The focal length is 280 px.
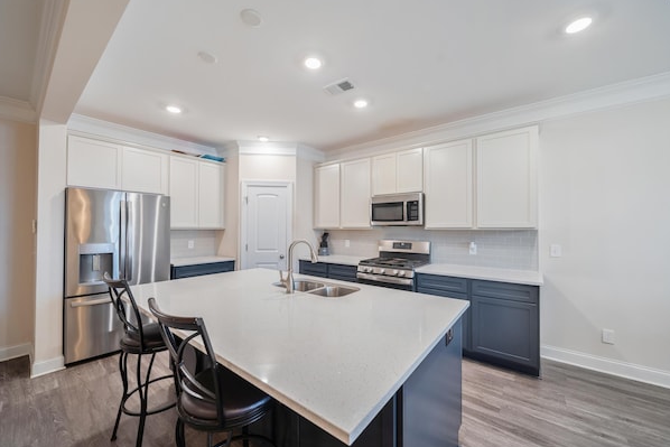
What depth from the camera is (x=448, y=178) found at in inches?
128

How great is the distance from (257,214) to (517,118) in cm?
348

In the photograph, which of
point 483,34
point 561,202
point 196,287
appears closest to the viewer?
point 483,34

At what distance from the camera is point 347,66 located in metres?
2.25

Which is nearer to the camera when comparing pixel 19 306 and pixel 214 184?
pixel 19 306

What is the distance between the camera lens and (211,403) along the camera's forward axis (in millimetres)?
1122

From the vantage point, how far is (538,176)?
272 cm

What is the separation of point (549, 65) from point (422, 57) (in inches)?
40.5

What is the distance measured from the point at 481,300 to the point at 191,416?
2.57 meters

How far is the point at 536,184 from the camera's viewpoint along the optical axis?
2713mm

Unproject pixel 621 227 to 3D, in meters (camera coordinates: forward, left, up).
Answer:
(2.50, -2.62, -0.04)

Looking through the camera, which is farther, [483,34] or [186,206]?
[186,206]

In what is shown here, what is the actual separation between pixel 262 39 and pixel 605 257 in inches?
137

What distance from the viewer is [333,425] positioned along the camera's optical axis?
676mm

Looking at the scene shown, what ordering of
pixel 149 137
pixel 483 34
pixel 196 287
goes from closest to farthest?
pixel 483 34 → pixel 196 287 → pixel 149 137

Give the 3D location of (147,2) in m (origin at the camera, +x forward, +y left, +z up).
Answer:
(1.64, 1.07, 1.27)

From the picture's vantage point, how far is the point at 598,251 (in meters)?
2.60

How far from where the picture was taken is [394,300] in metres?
1.79

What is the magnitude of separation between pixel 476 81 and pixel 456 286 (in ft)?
6.38

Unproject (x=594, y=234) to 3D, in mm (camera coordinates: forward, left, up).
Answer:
(2620, -2481, -108)

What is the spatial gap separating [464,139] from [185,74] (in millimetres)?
2841

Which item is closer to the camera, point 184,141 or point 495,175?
point 495,175

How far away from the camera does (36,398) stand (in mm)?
2247
